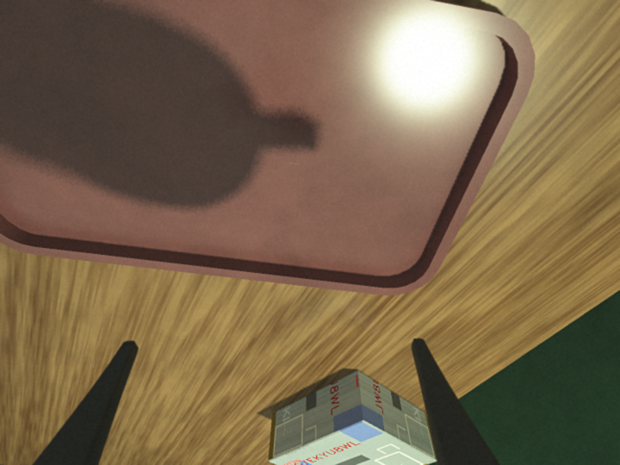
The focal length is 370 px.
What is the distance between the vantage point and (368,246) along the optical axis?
226mm

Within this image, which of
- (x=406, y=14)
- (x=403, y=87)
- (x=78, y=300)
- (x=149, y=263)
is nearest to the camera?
(x=406, y=14)

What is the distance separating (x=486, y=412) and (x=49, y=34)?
0.68 meters

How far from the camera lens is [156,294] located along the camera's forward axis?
0.846 ft

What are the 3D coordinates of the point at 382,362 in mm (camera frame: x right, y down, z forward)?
(59, 106, 306)

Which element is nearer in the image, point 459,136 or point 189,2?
point 189,2

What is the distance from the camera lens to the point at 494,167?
0.20 metres

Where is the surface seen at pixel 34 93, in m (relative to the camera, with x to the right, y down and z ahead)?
(-0.126, -0.064, 0.171)

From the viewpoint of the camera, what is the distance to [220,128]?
0.594 feet

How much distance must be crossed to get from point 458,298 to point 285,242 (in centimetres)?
12.8

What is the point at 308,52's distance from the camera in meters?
0.16

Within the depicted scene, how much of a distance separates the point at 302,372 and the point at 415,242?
16.1 centimetres

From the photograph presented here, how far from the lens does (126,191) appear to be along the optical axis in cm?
20.4

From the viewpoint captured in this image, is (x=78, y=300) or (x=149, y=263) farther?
(x=78, y=300)

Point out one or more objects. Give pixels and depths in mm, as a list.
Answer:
- box (350, 427): 285 mm
- tray (254, 133): 183 mm

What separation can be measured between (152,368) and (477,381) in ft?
0.91

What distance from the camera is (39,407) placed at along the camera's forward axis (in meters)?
0.36

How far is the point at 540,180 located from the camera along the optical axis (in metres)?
0.20
